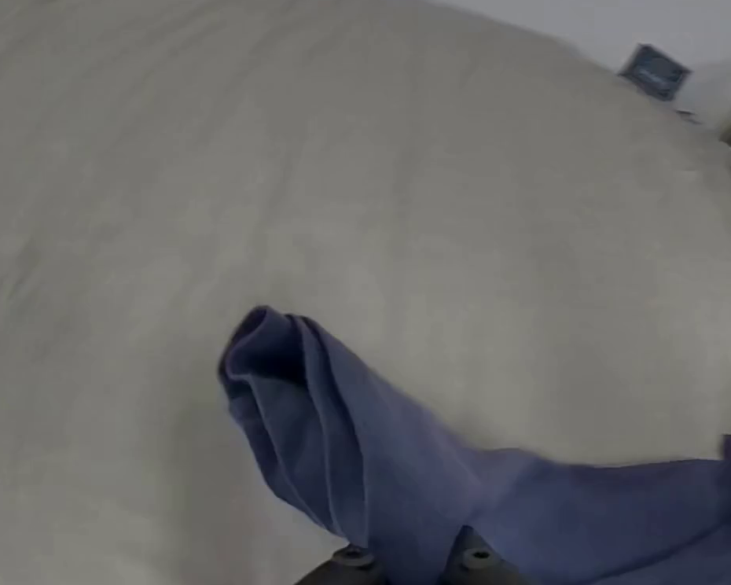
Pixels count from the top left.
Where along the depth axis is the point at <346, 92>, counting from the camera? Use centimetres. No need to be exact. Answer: It's 49 cm away.
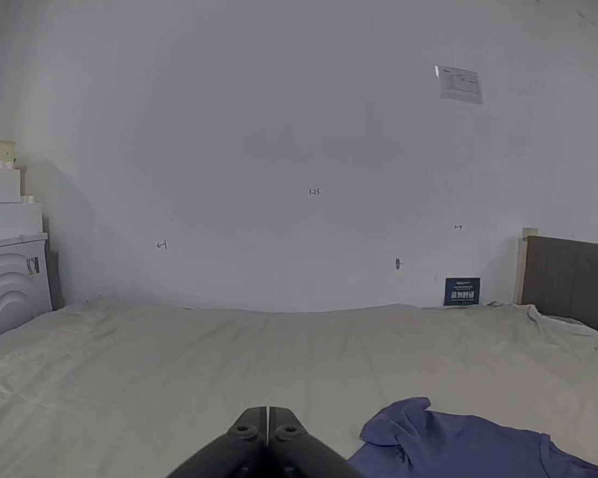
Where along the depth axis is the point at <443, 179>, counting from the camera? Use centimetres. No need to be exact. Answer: It's 118 cm away.
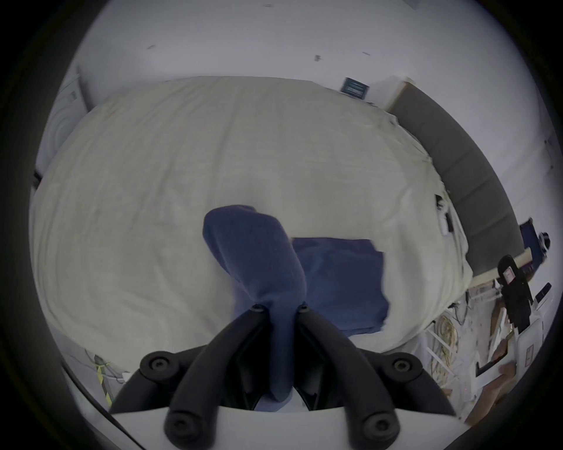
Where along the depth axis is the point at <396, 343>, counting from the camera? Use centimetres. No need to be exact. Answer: It's 25 cm away.
